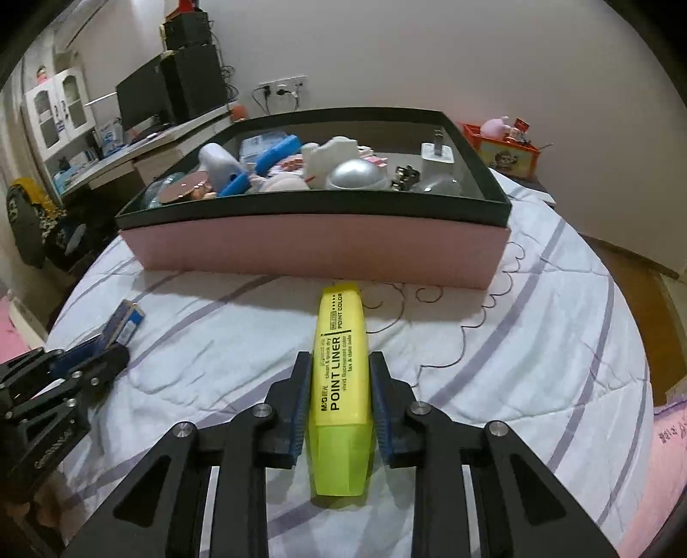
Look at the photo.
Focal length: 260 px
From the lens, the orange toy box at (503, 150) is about 80.6 cm away.
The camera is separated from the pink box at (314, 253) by 14.5 cm.
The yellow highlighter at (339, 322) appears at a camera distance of 12.3 cm.
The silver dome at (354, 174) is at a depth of 16.4 cm.
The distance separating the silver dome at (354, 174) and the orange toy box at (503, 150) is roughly 105.0 cm.
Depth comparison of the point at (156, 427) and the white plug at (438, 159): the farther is the white plug at (438, 159).
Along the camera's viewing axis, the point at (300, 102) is 101.6 cm out.
